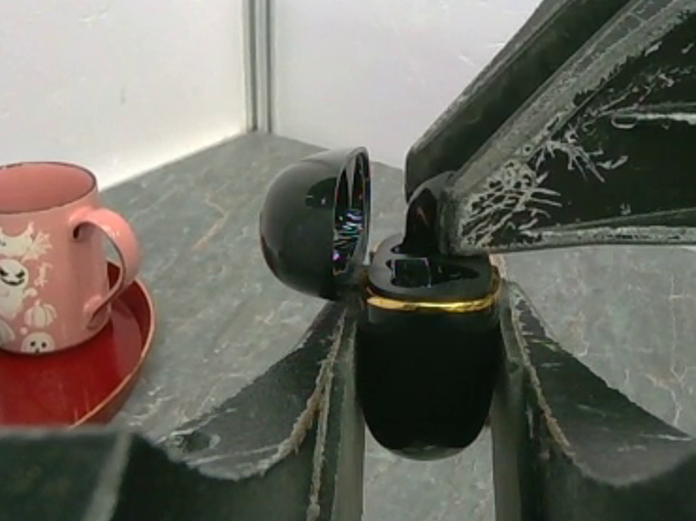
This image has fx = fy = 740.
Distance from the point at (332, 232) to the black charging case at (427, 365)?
Straight line: 0.028 m.

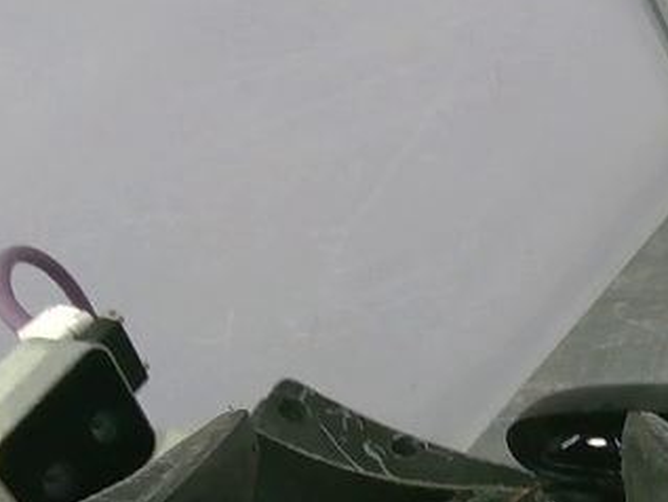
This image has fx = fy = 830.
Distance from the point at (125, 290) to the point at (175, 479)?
Straight line: 0.549 m.

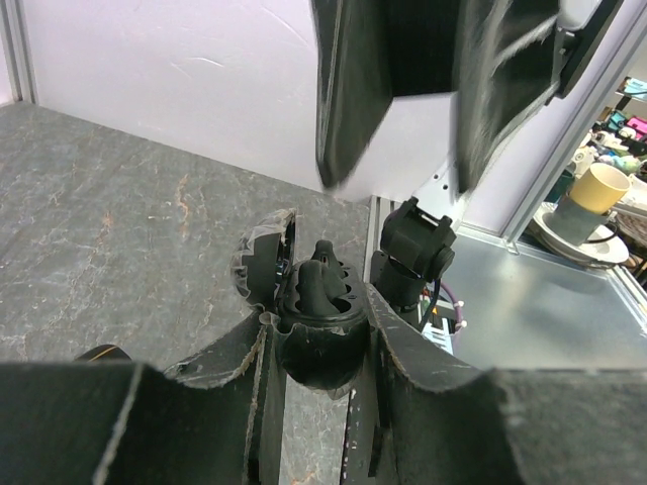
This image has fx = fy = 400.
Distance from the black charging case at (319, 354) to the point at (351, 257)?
Straight line: 0.534 m.

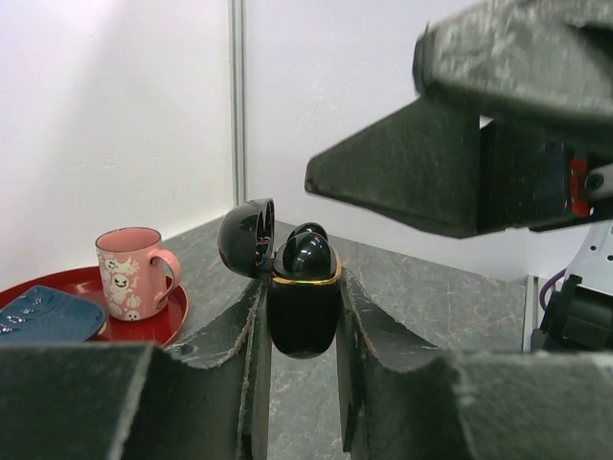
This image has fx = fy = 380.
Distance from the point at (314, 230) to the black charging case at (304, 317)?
Straight line: 0.032 m.

